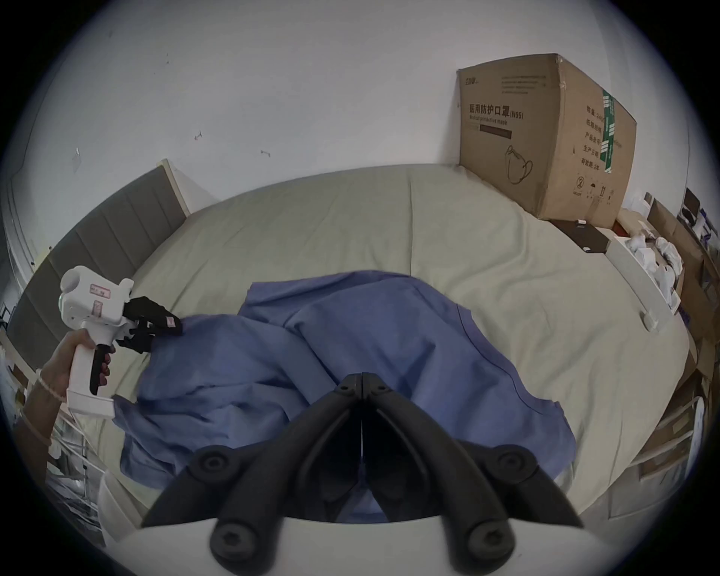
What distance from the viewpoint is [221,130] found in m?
0.676

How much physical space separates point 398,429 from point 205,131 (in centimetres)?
125.4

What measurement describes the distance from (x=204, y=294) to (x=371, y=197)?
49.5cm

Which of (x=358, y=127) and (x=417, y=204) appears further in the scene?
(x=358, y=127)

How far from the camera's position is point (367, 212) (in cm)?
50.6

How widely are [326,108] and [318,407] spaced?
3.365 ft

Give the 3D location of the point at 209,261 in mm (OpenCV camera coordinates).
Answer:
(-380, -67, 450)

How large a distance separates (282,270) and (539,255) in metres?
0.508

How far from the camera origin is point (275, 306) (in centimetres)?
29.6

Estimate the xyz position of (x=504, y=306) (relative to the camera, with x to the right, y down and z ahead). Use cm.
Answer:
(20.7, 2.7, 25.8)

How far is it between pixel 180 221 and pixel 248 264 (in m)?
0.917

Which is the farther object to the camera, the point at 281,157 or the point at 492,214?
the point at 281,157

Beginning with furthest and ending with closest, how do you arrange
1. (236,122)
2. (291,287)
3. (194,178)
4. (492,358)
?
(194,178), (236,122), (291,287), (492,358)

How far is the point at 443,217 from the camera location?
45.3 cm

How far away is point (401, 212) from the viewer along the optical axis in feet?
1.589

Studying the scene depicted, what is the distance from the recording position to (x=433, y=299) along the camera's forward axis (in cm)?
26.6

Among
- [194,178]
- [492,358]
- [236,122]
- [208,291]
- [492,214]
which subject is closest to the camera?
[492,358]

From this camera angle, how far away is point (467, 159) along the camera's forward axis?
2.555 ft

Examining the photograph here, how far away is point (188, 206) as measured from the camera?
2.985 feet

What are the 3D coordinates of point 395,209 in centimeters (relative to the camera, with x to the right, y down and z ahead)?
(8.7, -19.5, 50.1)

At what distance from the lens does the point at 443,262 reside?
0.340m

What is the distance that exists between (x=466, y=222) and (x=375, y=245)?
224mm

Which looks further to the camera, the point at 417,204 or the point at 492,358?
the point at 417,204
